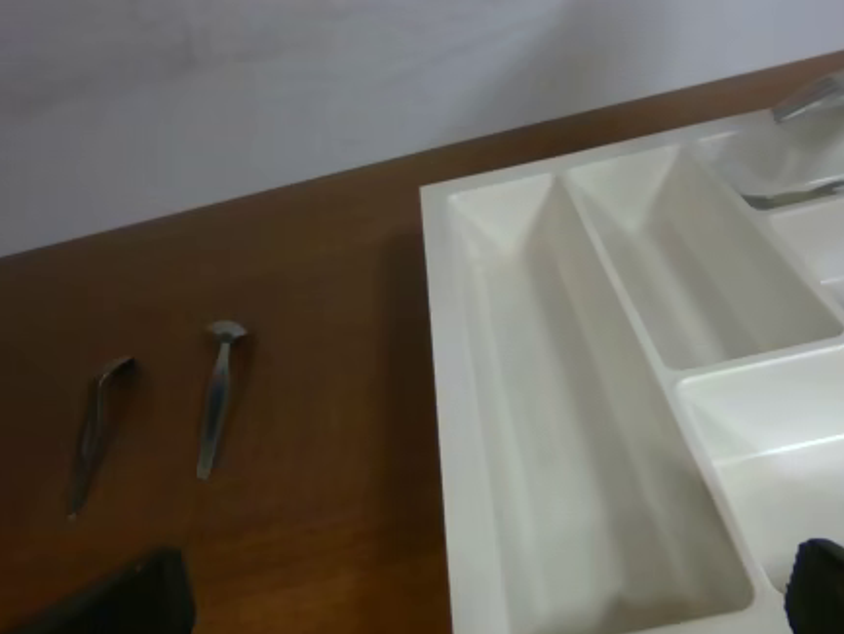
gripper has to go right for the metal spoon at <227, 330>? nope
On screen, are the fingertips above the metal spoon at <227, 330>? nope
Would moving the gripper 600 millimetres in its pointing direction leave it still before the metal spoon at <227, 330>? nope
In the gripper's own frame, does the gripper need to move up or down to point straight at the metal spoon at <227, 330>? down
